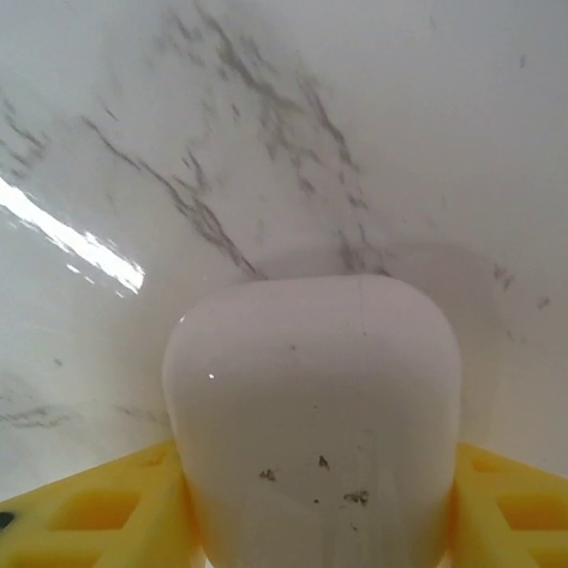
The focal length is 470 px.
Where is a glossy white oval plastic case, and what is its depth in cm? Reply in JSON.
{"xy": [311, 387], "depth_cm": 6.6}
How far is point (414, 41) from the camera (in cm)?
6.6
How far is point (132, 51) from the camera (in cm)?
6.6
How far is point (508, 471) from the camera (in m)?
0.076
